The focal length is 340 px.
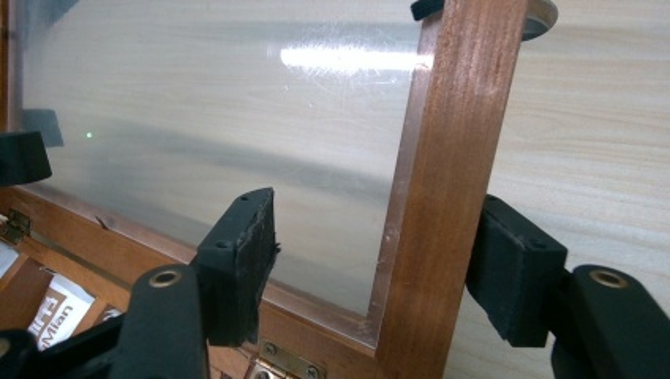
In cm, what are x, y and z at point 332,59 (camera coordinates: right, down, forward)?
(-0.1, -9.8, 25.6)

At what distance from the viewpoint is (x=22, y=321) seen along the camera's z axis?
167 millimetres

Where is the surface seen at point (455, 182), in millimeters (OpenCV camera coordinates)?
(26, -2, 73)

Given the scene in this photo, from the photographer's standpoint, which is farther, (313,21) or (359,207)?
(313,21)

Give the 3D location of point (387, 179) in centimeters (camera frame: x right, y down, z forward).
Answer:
(3.0, -0.6, 19.1)

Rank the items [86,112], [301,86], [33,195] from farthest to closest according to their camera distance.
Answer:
1. [86,112]
2. [301,86]
3. [33,195]

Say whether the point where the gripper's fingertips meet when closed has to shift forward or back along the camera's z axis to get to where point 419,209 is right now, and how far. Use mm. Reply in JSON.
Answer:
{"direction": "back", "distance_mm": 37}

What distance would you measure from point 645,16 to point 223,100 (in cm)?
27.6

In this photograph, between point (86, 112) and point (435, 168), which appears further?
point (86, 112)

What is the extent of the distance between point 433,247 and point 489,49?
4.3cm

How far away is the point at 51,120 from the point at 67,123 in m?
0.135

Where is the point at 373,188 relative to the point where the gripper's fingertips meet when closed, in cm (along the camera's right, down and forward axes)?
(1.3, -0.9, 7.8)

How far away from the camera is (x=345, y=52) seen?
25.5cm

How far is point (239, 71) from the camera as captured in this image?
11.08 inches

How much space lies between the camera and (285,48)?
280mm

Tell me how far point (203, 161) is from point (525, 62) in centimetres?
21.7

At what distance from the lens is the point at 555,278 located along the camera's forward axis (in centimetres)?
6.8

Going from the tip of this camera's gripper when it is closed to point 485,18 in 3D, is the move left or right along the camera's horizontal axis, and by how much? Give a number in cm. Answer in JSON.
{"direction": "right", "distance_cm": 2.2}

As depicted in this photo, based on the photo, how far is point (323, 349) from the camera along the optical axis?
101mm

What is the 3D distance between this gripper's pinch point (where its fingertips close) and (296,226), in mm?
86

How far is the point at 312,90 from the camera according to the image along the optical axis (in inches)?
9.61

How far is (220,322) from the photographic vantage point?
0.072m

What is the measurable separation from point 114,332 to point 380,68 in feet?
0.716

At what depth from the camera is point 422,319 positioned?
78mm

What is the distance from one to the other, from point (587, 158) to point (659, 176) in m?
0.028

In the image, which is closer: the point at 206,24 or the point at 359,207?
the point at 359,207

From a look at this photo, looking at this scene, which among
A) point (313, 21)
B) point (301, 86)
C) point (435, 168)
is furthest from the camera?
point (313, 21)
